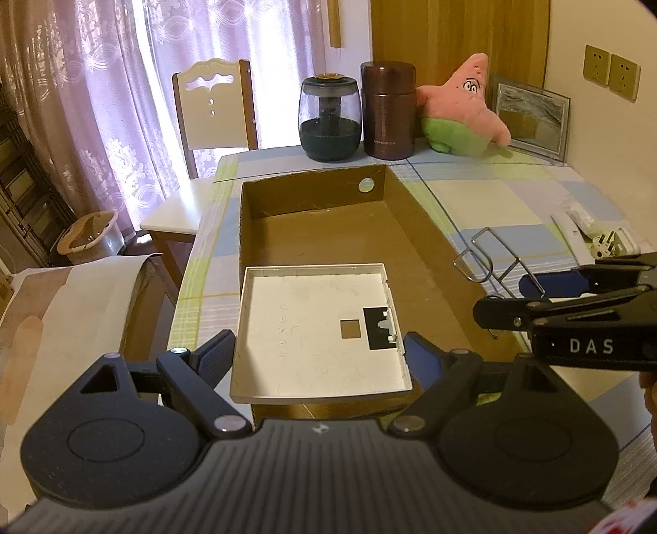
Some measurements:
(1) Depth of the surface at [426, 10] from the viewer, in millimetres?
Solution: 452 millimetres
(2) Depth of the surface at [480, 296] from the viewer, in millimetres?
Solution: 252 millimetres
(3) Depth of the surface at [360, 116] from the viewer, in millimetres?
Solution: 557 millimetres
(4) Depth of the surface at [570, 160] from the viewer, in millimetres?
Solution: 556 millimetres
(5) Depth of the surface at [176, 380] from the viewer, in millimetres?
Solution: 75 millimetres
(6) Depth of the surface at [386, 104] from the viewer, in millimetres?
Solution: 510 millimetres
